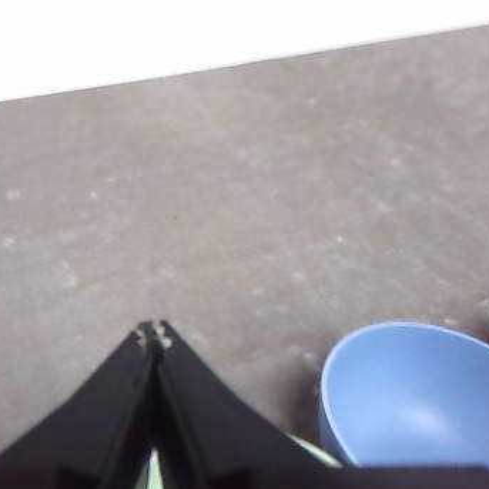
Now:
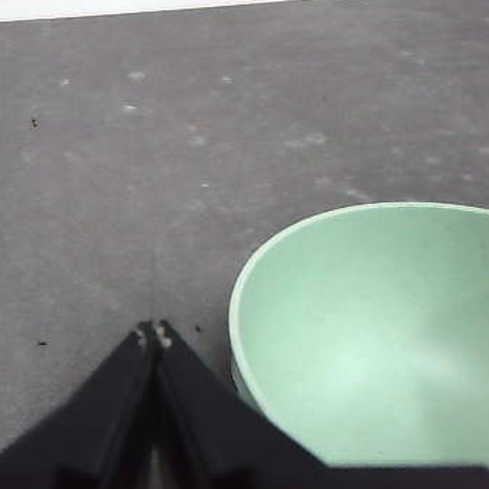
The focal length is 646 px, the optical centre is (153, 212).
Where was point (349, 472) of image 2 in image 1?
on the gripper
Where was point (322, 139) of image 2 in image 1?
[173, 271]
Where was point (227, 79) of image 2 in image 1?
[93, 195]
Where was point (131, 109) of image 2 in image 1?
[10, 242]
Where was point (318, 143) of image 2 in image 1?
[170, 277]
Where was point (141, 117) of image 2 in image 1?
[20, 253]
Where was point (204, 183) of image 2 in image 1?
[78, 336]
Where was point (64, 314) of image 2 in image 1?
out of view
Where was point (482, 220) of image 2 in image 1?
hidden
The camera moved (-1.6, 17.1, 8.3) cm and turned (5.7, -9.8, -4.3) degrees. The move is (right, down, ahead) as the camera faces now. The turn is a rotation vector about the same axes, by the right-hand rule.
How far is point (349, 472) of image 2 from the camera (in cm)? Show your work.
Same point in image 1: it moves with the camera, so can't triangulate
Depth by eye ≈ 5.7 cm
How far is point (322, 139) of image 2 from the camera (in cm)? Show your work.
Same point in image 1: (173, 271)
Lens distortion: small
Without the rotation = (173, 271) rotated by (-5.7, 9.8, 4.3) degrees = (279, 344)
Shift in y = 344 - 139 = 205 px
Pixels from centre = 344 - 212 = 132 px
Depth = (focal length · move down - pixels from centre · move ahead) / shift = (646 · 17.1 - 132 · 8.3) / 205 = (11046.6 - 1095.6) / 205 = 9951 / 205 = 48.5 cm
